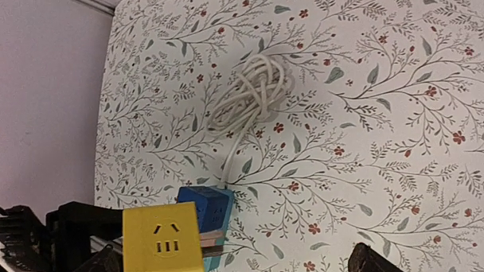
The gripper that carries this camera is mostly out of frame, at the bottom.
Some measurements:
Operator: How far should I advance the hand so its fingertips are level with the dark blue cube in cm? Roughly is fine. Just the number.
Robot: 24
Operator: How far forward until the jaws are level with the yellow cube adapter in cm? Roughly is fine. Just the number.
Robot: 6
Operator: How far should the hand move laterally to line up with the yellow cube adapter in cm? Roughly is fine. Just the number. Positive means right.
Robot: -5
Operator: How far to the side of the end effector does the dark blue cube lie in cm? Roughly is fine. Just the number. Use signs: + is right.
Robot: -3
